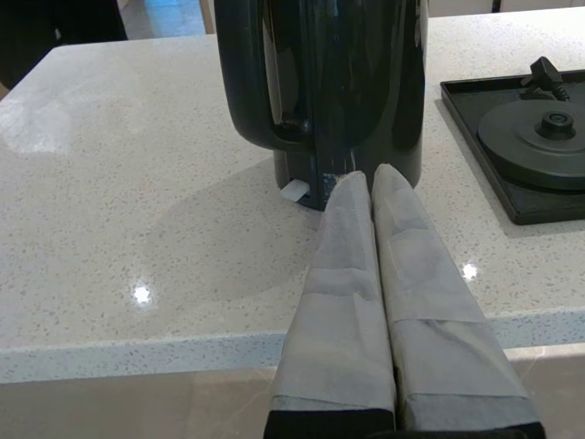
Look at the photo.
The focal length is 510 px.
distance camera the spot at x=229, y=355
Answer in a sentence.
I'd say 35.5 cm.
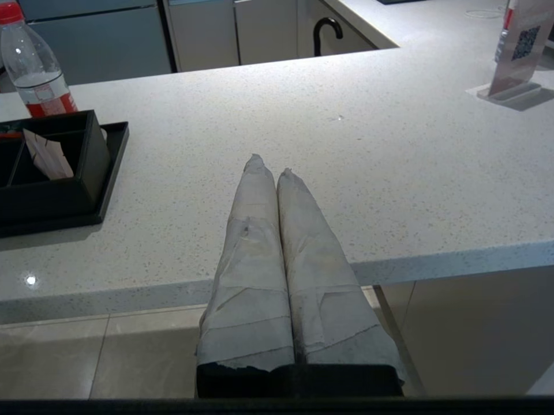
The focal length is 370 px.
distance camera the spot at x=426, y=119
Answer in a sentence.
I'd say 54.7 cm.
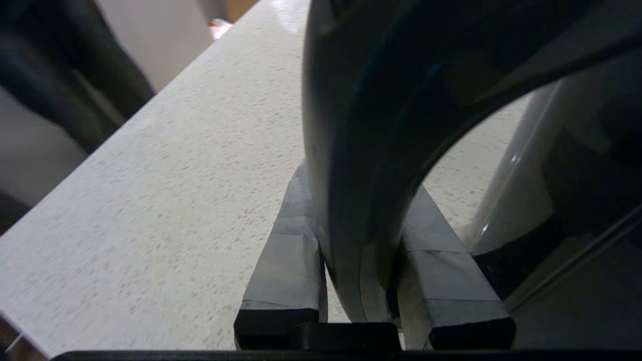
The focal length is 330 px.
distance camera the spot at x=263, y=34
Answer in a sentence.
I'd say 45.5 cm.
